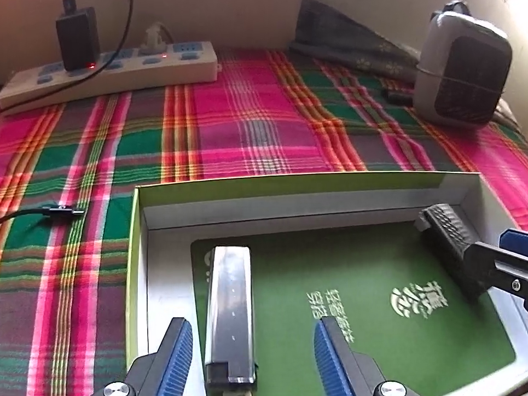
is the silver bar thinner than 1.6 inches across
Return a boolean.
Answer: True
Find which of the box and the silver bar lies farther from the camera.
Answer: The box
